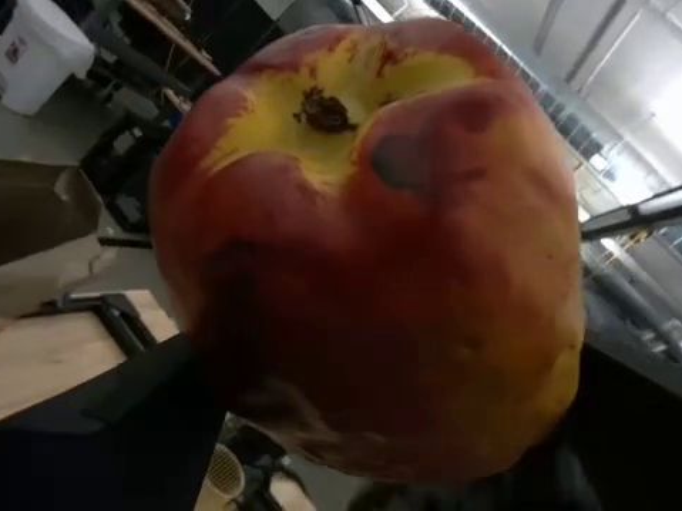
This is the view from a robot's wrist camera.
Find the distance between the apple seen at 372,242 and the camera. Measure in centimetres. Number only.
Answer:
6.3
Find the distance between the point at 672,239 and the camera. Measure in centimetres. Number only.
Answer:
357.3
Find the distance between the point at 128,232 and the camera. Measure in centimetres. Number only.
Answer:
310.9
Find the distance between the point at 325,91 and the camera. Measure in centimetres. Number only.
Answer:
7.6
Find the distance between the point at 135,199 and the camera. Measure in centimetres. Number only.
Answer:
315.6
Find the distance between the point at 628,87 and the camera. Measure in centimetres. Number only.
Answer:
333.3
